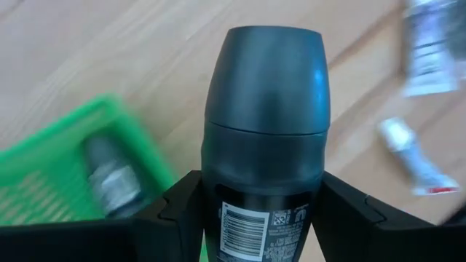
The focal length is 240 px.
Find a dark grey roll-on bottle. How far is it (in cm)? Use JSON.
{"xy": [267, 108], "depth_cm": 7.4}
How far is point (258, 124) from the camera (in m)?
0.07
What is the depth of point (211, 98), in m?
0.08
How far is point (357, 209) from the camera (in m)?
0.07
